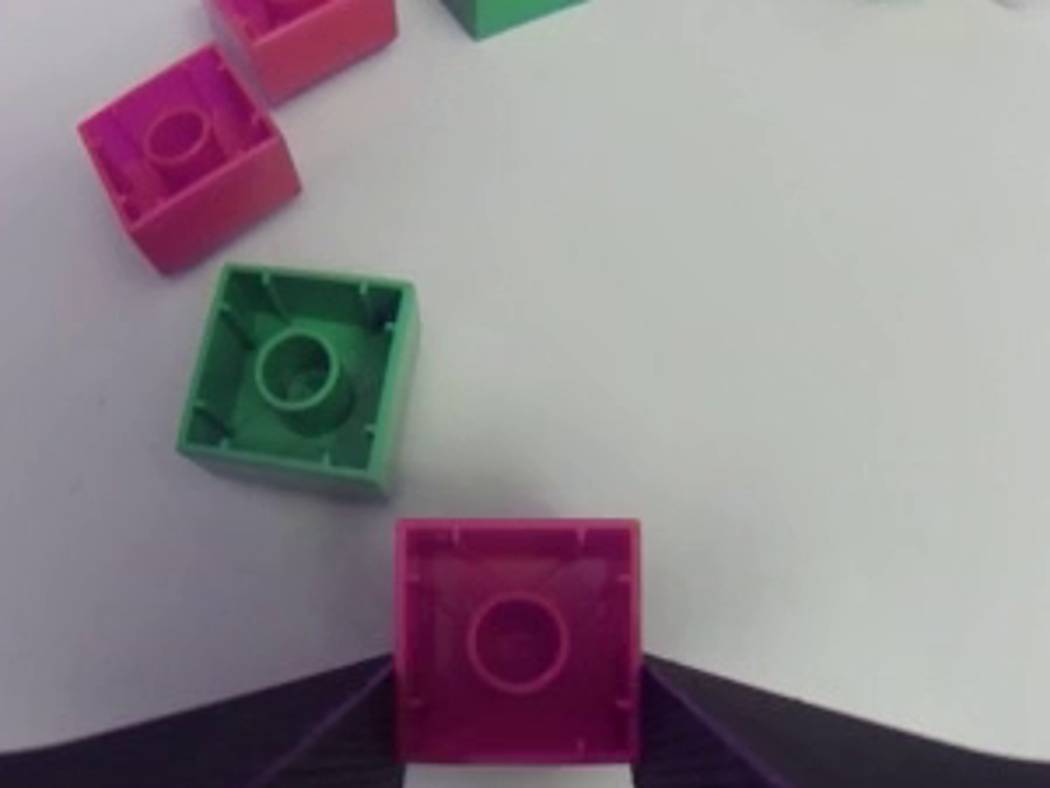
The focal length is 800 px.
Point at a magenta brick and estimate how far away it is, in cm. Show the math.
Pixel: (516, 590)
Opposite edges: (397, 640), (638, 640)
Size in pixels = 638 - 397 = 241 px
True size ~ 3.1 cm
Depth = focal length * true size / size in pixels = 800 * 3.1 / 241 = 10.3 cm
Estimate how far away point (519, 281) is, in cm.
14.4
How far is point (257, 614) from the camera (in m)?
0.128
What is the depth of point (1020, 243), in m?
0.155
